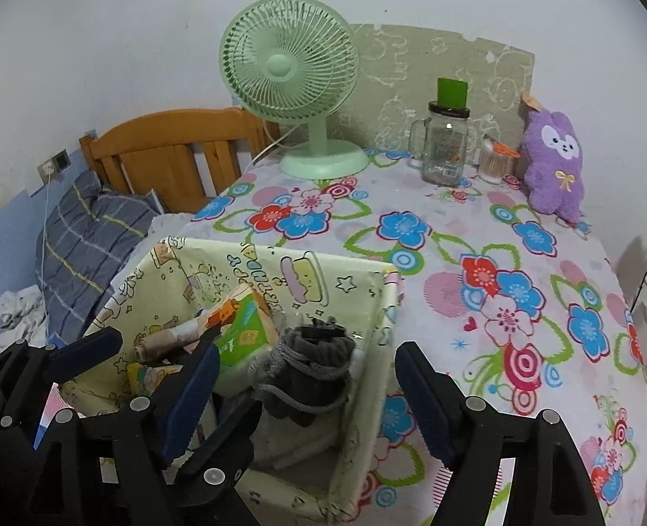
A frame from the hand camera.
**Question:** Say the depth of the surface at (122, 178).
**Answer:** approx. 91.4 centimeters

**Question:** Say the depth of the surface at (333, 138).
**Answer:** approx. 61.9 centimeters

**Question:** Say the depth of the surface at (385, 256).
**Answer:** approx. 33.5 centimeters

